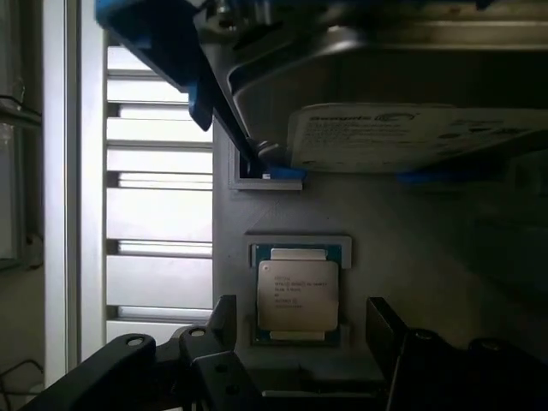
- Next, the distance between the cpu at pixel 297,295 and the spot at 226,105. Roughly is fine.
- around 121 millimeters
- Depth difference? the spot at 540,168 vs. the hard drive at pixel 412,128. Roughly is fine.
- around 99 millimeters
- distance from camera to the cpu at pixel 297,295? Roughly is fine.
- around 174 millimeters
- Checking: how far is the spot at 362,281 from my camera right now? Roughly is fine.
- around 186 millimeters
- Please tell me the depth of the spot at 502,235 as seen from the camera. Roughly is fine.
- around 159 millimeters
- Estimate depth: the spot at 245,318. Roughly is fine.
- around 186 millimeters
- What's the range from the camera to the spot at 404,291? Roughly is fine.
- around 186 millimeters
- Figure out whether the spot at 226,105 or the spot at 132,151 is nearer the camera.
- the spot at 226,105
